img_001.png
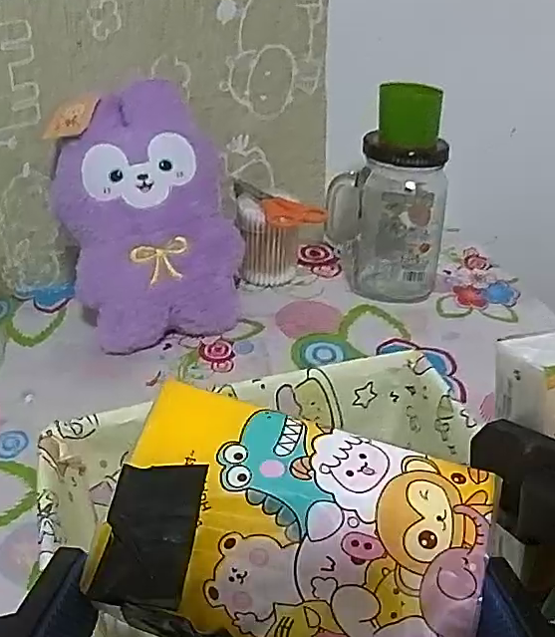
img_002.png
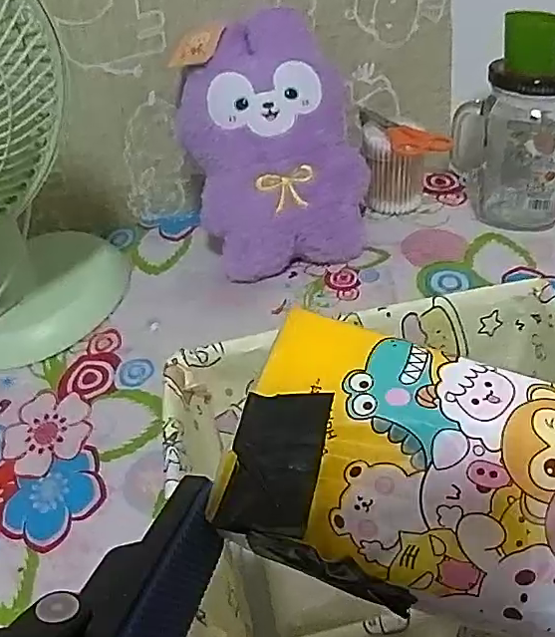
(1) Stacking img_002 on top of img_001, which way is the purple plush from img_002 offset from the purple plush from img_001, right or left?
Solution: Right.
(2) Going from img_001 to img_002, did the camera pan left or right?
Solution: Left.
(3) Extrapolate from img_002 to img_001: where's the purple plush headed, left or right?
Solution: Left.
